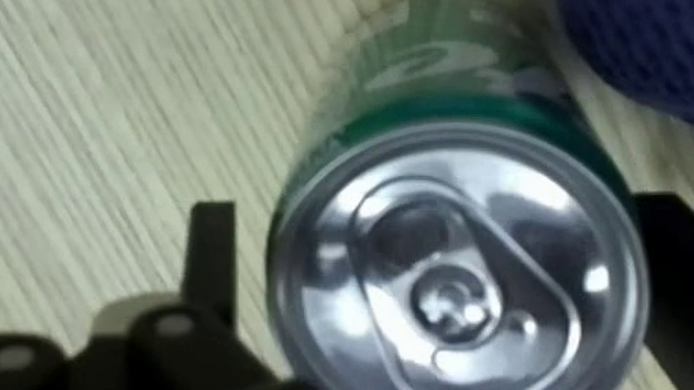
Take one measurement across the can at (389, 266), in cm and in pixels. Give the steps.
Physical size: about 5.5 cm
Opposite edges: (276, 334), (597, 144)
Size in pixels = sqrt((597 - 276)^2 + (334 - 144)^2) = 373 px
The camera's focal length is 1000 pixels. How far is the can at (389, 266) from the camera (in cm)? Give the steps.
Distance = focal length * physical size / size in pixels = 1000 * 5.5 / 373 = 14.7 cm
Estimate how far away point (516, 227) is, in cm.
14.2
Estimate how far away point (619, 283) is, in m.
0.141
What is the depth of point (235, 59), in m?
0.244
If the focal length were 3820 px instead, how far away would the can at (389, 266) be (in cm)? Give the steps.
Distance = focal length * physical size / size in pixels = 3820 * 5.5 / 373 = 56.3 cm
